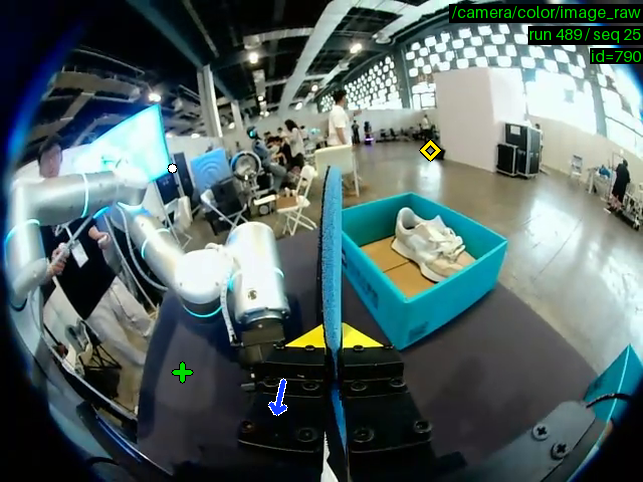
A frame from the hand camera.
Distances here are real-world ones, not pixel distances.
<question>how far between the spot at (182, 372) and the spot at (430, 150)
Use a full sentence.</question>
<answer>The distance separating the spot at (182, 372) and the spot at (430, 150) is roughly 732.7 cm.</answer>
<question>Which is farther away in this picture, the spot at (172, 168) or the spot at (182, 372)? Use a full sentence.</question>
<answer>Between the spot at (172, 168) and the spot at (182, 372), the one lying at greater depth is the spot at (172, 168).</answer>
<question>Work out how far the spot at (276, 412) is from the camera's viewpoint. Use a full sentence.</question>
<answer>In this image, the depth of the spot at (276, 412) is roughly 5.4 cm.</answer>
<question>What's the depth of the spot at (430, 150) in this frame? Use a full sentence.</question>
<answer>In camera coordinates, the spot at (430, 150) has a depth of 583.4 cm.</answer>
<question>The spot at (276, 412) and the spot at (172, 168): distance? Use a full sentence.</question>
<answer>The distance separating the spot at (276, 412) and the spot at (172, 168) is roughly 198.9 cm.</answer>
